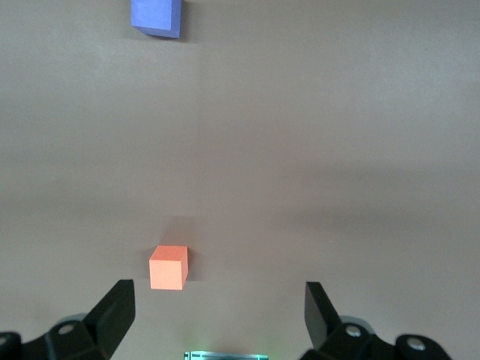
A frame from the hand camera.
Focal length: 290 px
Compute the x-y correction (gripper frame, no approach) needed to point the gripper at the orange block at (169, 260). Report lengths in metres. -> left: 0.121 metres and down: 0.131 metres
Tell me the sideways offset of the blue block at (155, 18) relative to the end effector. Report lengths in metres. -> left: 0.114 metres
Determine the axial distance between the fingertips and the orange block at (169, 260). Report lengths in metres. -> 0.365 metres
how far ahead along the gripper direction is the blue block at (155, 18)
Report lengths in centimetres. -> 29.6 centimetres
